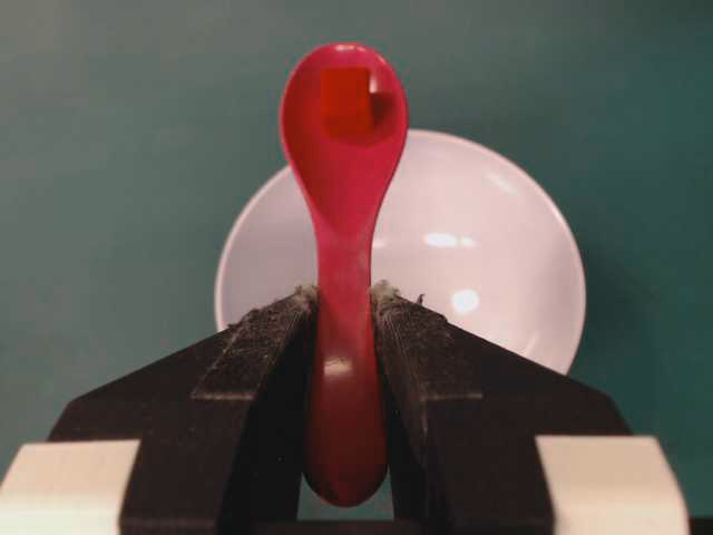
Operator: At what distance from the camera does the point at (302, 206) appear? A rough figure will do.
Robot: 34 centimetres.
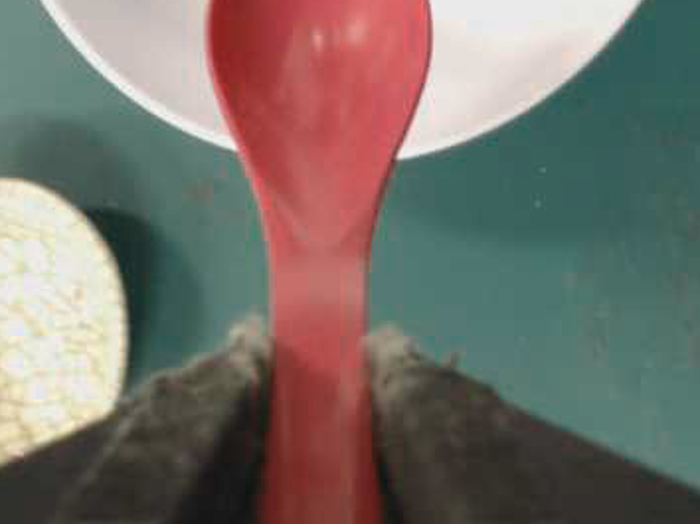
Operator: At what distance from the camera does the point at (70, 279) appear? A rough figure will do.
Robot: 34 centimetres.
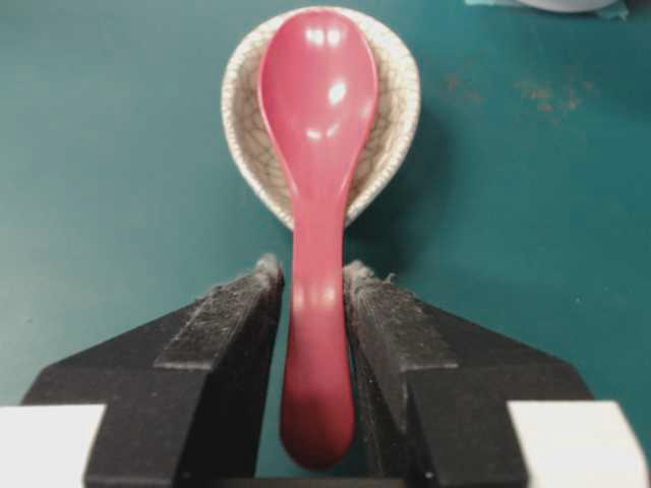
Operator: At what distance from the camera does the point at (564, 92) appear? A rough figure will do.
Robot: 25 centimetres.
